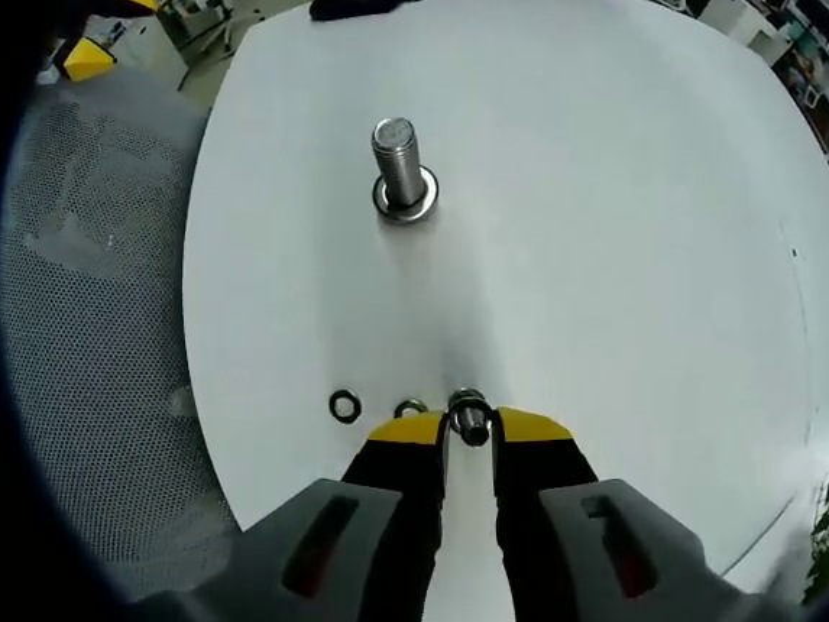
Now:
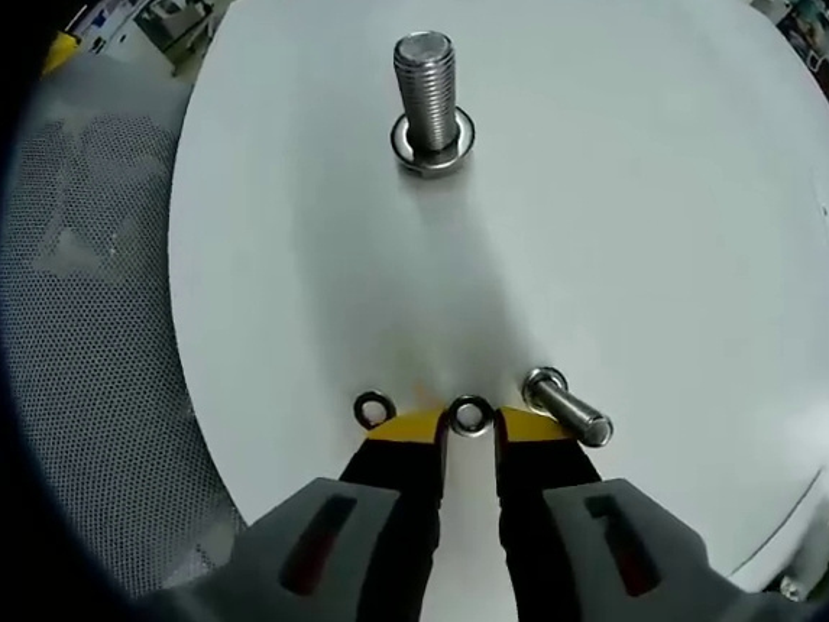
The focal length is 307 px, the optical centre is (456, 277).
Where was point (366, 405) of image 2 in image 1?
[338, 401]
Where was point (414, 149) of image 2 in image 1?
[390, 203]
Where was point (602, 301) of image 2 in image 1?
[537, 331]
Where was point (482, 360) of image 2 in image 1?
[433, 372]
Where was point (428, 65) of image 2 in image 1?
[397, 149]
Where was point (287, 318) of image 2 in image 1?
[284, 328]
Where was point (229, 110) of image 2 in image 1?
[243, 143]
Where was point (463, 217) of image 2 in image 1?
[426, 258]
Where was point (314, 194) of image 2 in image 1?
[312, 230]
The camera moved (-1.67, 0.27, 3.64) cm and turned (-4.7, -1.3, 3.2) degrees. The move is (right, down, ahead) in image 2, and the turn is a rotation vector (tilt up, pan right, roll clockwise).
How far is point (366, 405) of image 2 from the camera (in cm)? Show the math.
Match in image 1: (338, 401)
Lens distortion: too large to triangulate
Depth ≈ 12.3 cm
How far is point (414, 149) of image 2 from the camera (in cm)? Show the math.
Match in image 1: (390, 203)
Lens distortion: too large to triangulate
Depth ≈ 12.3 cm
